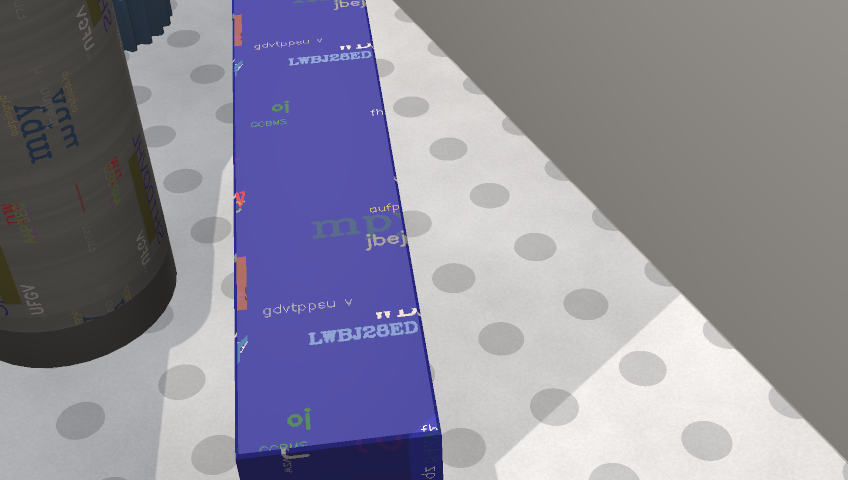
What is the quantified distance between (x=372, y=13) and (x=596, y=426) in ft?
0.745

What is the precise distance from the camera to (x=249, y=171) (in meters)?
0.336

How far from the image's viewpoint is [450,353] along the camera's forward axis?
0.335 metres

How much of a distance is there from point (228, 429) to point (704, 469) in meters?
0.127

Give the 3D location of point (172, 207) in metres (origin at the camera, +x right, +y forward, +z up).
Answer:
(-0.084, 0.388, 0.011)

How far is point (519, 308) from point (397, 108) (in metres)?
0.111

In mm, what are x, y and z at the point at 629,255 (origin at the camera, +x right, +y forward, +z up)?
(64, 363, -5)

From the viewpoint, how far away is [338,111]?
0.357 m

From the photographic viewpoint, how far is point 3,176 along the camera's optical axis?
0.289 metres

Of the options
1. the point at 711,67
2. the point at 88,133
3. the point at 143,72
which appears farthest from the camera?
the point at 711,67

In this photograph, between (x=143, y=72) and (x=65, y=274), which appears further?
(x=143, y=72)

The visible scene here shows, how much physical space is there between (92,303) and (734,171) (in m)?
0.506

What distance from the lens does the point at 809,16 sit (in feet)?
2.054

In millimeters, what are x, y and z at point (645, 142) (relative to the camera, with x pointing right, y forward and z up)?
(157, 821, 69)

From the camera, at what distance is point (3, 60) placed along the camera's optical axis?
270mm

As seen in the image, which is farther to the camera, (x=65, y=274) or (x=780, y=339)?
(x=780, y=339)

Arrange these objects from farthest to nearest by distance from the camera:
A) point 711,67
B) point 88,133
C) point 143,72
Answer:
point 711,67, point 143,72, point 88,133

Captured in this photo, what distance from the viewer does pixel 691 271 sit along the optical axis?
2.699 ft

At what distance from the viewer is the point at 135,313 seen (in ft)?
1.110

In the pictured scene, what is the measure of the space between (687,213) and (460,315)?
1.604ft

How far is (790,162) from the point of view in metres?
0.682

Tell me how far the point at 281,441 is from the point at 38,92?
102 millimetres
